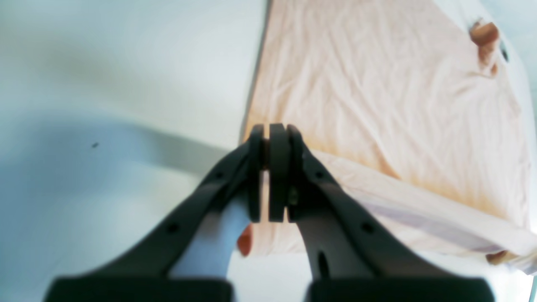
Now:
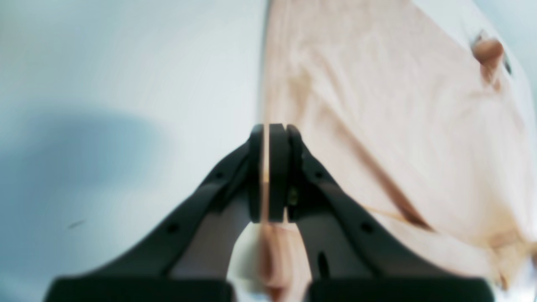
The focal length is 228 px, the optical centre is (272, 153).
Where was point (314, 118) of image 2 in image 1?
[307, 73]
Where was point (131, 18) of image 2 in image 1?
out of view
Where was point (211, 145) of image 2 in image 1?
[212, 89]
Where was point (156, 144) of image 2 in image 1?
[162, 84]
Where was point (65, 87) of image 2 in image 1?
[80, 27]
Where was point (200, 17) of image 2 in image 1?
out of view
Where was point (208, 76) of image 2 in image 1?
[208, 27]
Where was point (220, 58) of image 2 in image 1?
[219, 12]
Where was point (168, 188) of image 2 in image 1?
[173, 123]
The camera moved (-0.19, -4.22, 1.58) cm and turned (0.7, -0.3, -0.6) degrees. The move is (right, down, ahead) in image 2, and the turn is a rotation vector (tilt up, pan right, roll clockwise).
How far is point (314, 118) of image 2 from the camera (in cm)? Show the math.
In image 1: (307, 73)
Lens distortion: small
With the camera's turn undone = (307, 73) rotated by (-0.7, 0.3, 0.6) degrees = (309, 76)
Disparity in y = 76 − 118 = -42 px
Pixels from centre = 76 − 153 = -77 px
Depth = (focal length × move down − pixels from centre × move ahead) / disparity = (228 × (-4.22) − (-77) × 1.58) / (-42) = (-962.16 − (-121.66)) / (-42) = -840.5 / (-42) = 20.0 cm
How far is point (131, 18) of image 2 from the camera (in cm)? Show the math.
In image 1: out of view, so can't triangulate
Depth by eye ≈ 15.0 cm
